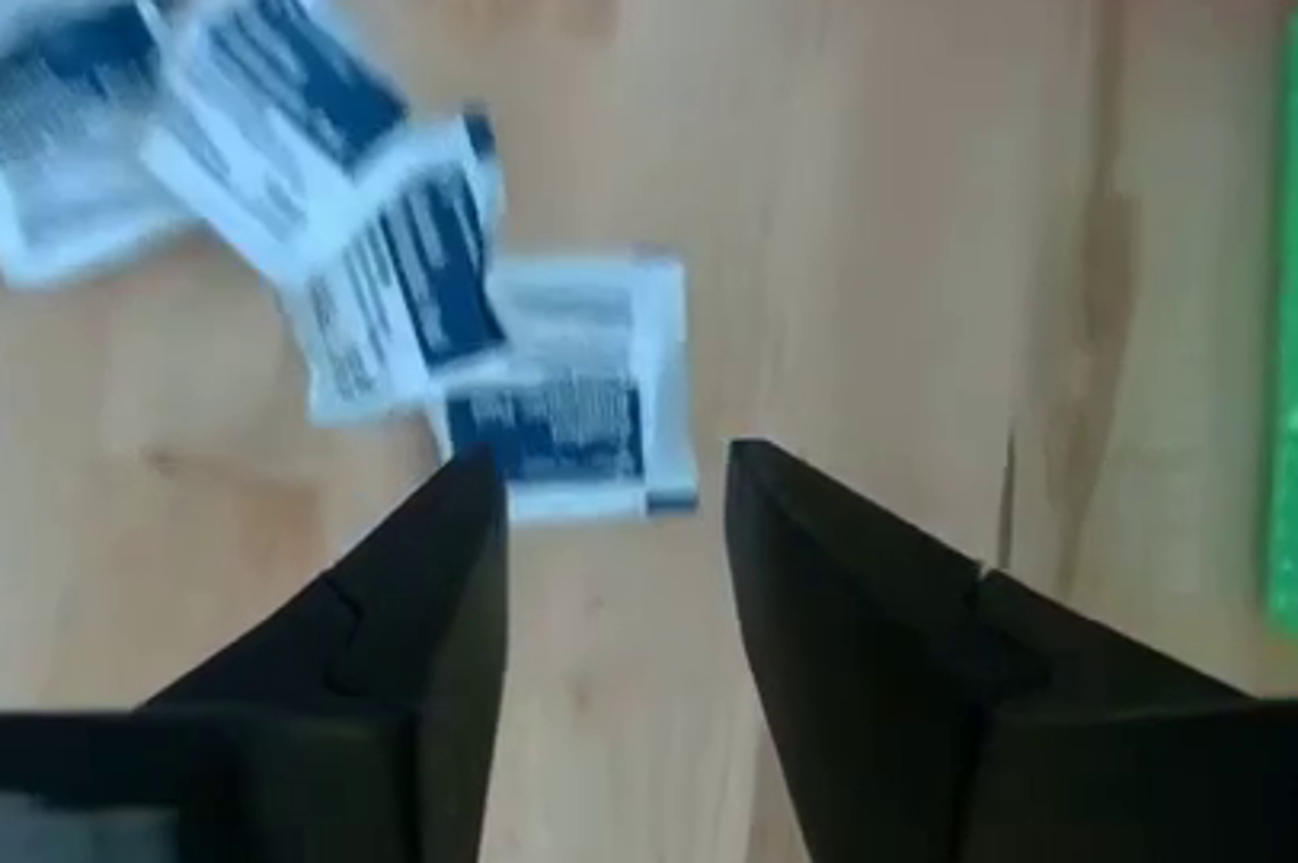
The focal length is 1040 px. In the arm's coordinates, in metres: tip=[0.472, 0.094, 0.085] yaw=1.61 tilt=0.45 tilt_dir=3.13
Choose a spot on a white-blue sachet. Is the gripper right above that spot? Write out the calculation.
White-blue sachet: pixel (564, 401)
Going straight down, the gripper lands at: (588, 468)
Gap right in the picture ≈ -0.006 m
Gap up in the picture ≈ 0.012 m
Picture right, in the arm's axes = (cos(yaw), sin(yaw)) = (cos(1.61), sin(1.61)) = (-0.039, 0.999)
Picture up, in the arm's axes = (-sin(yaw), cos(yaw)) = (-0.999, -0.039)
Move = gap right × picture right + gap up × picture up = -0.006 × (-0.039, 0.999) + 0.012 × (-0.999, -0.039) = (-0.012, -0.006) m
Target = tip + move = (0.472, 0.094) + (-0.012, -0.006) = (0.460, 0.088) m
Distance to move = √((-0.012)² + (-0.006)²) = 0.013 m
Lined up (within 0.02 m)? 0.013 < 0.02, so yes
